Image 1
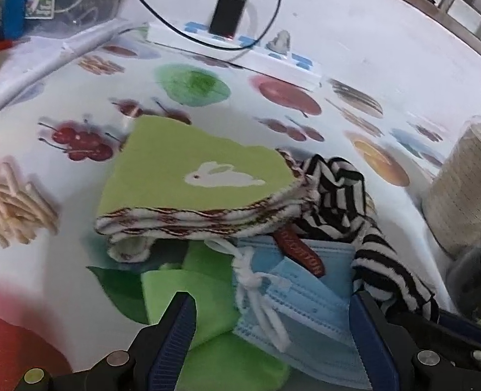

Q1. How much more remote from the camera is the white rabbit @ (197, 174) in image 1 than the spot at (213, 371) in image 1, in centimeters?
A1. Approximately 5.6 centimeters

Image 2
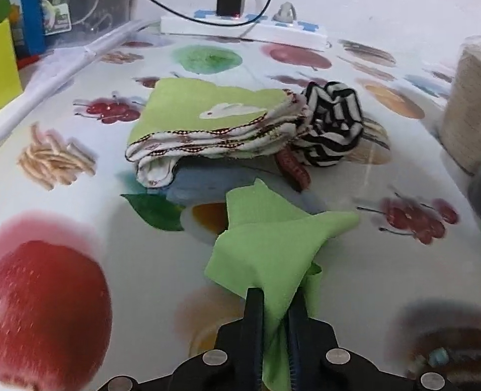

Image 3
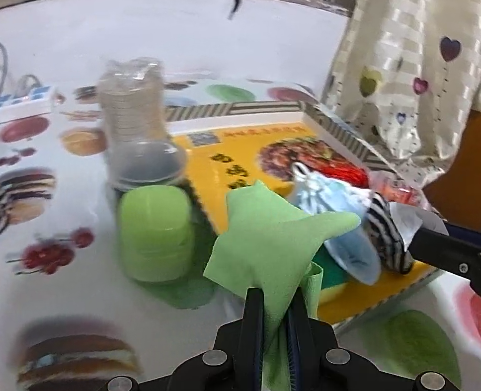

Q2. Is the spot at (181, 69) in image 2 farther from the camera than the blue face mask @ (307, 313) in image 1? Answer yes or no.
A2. Yes

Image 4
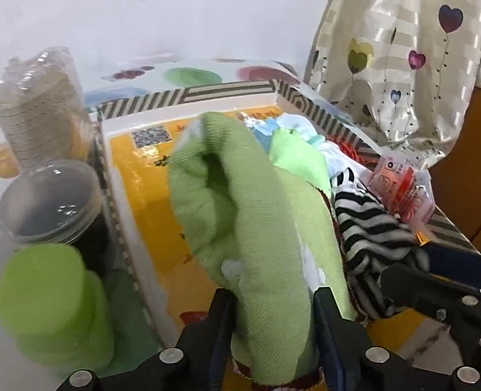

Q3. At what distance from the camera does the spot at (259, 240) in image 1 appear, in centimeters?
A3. Approximately 13.9 centimeters

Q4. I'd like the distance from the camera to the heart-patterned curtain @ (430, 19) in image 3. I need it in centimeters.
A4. Approximately 57.2 centimeters

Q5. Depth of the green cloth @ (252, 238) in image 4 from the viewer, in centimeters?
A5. Approximately 9.9 centimeters

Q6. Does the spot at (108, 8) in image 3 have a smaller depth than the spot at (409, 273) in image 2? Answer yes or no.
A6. No

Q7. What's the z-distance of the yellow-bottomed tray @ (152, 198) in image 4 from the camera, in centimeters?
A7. Approximately 23.7 centimeters

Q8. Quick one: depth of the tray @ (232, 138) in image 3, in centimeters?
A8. Approximately 39.8 centimeters

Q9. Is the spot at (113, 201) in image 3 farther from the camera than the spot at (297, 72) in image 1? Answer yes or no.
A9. No

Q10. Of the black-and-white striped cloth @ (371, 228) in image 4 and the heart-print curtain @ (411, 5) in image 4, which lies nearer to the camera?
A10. The black-and-white striped cloth

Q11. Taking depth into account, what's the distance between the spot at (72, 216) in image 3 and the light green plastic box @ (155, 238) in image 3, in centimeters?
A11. Approximately 13.0 centimeters

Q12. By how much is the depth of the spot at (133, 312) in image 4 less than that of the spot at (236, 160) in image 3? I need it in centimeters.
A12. 18.7 centimeters

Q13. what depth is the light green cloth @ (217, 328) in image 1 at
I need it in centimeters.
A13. Approximately 12.1 centimeters

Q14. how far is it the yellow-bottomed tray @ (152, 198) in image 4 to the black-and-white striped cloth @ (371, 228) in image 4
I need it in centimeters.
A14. Approximately 16.3 centimeters

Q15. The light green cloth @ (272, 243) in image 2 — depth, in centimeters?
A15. Approximately 11.7 centimeters

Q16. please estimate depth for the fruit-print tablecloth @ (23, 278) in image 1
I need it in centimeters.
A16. Approximately 11.7 centimeters

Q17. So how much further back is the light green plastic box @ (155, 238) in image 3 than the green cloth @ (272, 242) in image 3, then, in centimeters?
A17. Approximately 7.2 centimeters

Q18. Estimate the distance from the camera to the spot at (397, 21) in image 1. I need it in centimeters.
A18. Approximately 41.7 centimeters

